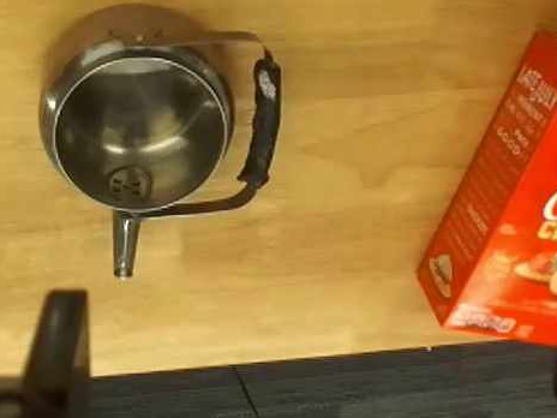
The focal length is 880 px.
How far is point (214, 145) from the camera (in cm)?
49.8
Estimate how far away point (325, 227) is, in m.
0.629
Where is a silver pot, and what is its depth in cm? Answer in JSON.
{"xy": [136, 95], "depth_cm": 51.8}
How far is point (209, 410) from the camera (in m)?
1.818
